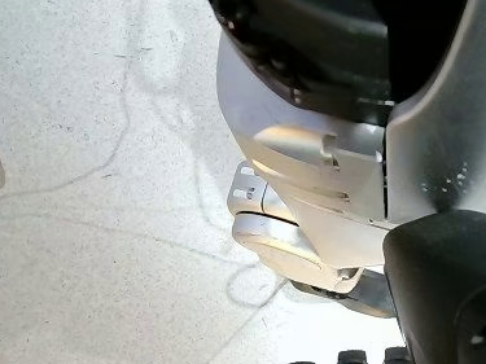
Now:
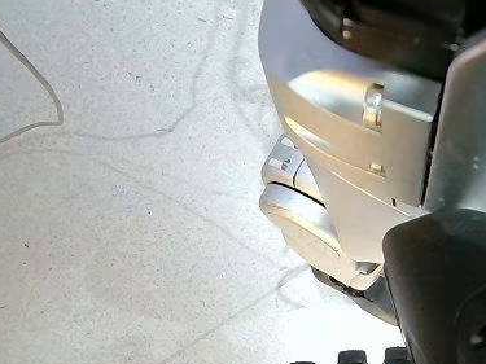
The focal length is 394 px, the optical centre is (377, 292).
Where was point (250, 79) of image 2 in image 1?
[184, 106]
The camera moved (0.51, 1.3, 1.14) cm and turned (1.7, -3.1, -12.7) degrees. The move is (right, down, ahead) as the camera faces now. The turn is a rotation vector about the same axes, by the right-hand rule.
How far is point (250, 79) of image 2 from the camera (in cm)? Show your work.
In image 1: (184, 106)
Lens distortion: small
With the camera's turn undone = (184, 106) rotated by (-1.7, 3.1, 12.7) degrees = (254, 90)
Parallax in y = 90 - 79 = 11 px
Pixels from centre = 90 - 292 = -202 px
Depth = (focal length * move down - pixels from centre * move ahead) / parallax = (394 * 1.3 - (-202) * 1.14) / 11 = (512.2 - (-230.28)) / 11 = 742.48 / 11 = 67.5 cm
